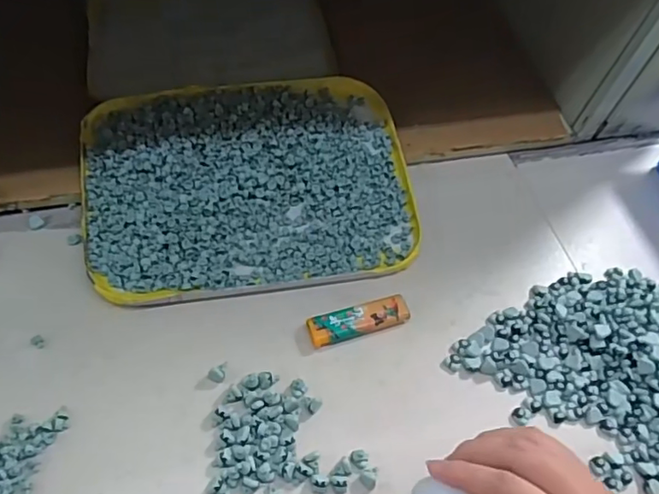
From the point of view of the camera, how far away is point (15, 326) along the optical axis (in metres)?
0.396

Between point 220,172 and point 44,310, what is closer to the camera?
point 44,310

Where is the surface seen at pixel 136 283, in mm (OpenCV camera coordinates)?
(-149, 28, 411)

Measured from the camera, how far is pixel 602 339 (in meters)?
0.434

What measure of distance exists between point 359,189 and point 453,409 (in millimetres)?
199

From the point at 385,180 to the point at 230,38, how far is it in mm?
236

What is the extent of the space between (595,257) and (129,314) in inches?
15.45

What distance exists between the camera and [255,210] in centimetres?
45.9

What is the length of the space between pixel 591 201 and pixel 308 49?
12.37 inches

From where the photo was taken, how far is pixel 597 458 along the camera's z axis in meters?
0.392

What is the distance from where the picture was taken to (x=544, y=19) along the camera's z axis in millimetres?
604

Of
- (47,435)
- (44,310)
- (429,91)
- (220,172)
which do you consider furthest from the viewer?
(429,91)

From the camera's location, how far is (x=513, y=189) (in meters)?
0.528

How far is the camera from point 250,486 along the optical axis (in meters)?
0.345

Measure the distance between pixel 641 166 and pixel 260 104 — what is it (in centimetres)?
37.4

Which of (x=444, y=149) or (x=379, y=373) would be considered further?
(x=444, y=149)

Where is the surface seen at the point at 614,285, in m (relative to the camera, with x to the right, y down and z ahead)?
(0.234, 0.033, 0.474)

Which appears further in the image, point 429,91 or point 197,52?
point 429,91

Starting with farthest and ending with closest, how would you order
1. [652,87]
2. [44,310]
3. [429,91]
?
[429,91], [652,87], [44,310]

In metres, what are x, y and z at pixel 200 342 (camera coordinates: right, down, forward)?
(-0.098, 0.072, 0.404)

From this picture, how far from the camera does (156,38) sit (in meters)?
0.560

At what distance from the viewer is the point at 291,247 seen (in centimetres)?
45.3

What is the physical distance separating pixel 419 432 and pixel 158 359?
0.640ft
